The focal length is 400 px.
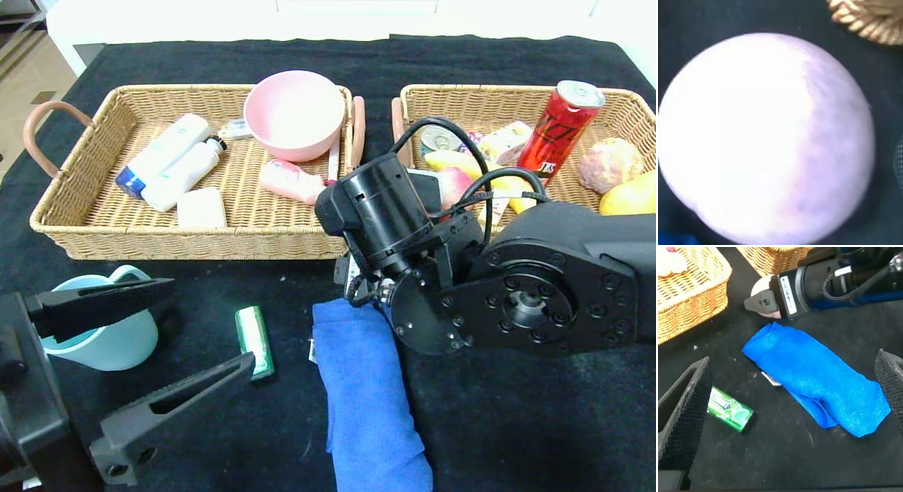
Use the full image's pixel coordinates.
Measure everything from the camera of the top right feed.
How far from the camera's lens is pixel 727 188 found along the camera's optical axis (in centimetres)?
10.7

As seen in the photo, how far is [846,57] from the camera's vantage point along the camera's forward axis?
154mm

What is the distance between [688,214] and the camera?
0.150 m

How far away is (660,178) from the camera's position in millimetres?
150

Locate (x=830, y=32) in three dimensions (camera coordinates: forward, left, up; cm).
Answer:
(15.3, -1.8, 3.3)

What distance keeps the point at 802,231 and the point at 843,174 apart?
0.83 inches

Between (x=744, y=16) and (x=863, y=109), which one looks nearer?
(x=863, y=109)

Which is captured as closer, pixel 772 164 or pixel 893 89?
pixel 772 164

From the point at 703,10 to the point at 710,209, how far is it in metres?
0.079

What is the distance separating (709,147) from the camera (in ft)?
0.347

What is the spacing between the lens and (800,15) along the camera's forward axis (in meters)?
0.153

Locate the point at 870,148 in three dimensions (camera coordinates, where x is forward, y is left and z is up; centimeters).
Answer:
(12.0, -2.6, -0.8)

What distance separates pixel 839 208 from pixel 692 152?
0.046 m

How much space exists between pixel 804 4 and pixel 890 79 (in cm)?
4.2

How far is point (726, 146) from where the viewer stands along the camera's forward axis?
10.5 cm

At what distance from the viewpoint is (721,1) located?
0.502 ft

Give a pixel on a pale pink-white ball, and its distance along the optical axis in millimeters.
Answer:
(763,139), 104 millimeters
